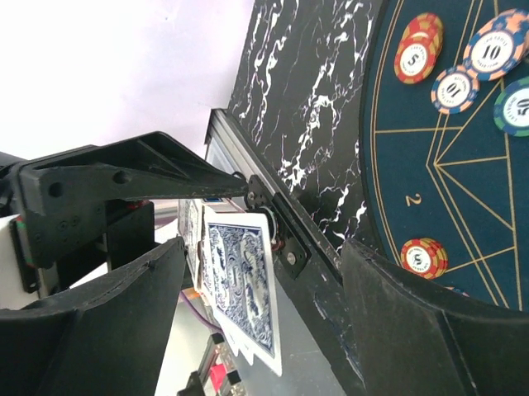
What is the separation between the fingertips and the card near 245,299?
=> Approx. 29 millimetres
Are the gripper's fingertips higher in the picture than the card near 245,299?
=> Yes
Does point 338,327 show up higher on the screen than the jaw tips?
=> No
